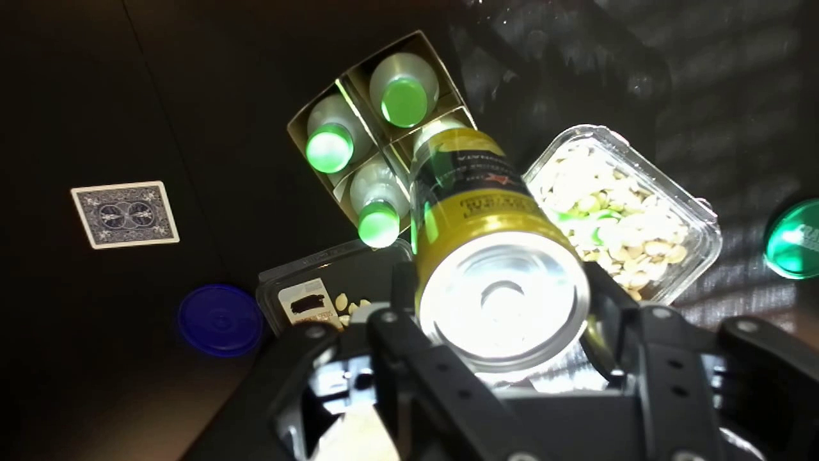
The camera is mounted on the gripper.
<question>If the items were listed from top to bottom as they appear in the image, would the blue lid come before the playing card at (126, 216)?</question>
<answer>No</answer>
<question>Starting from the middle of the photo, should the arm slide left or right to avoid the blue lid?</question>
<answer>Right</answer>
